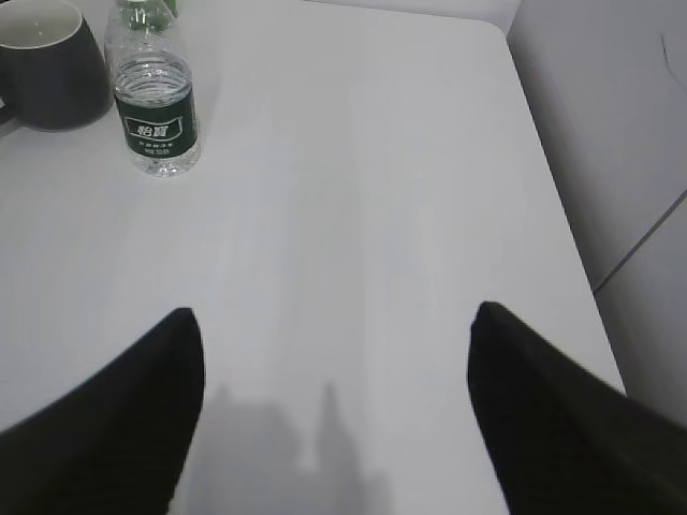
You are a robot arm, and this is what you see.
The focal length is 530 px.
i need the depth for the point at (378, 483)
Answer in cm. 31.7
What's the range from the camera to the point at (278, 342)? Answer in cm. 36.4
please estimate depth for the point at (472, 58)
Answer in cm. 62.0
